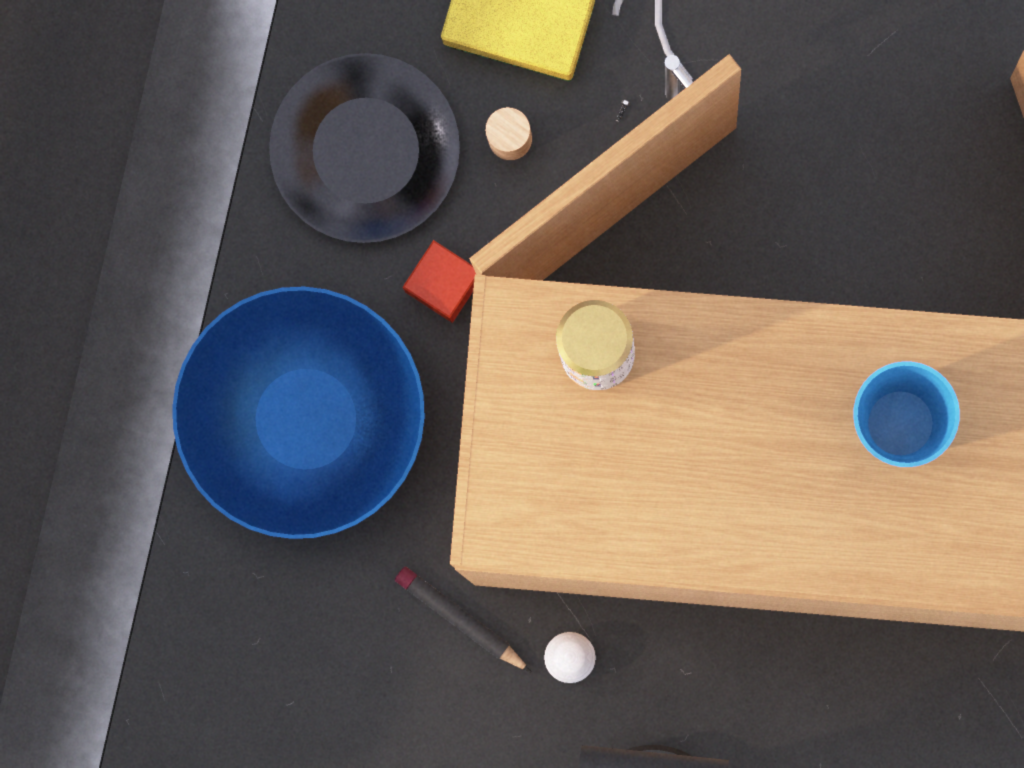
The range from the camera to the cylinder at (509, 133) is 3.63 m.
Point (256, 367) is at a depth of 3.67 m.
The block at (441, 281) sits 3.64 m from the camera.
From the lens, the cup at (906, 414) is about 3.33 m away.
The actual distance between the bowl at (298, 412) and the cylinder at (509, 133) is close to 0.28 m.
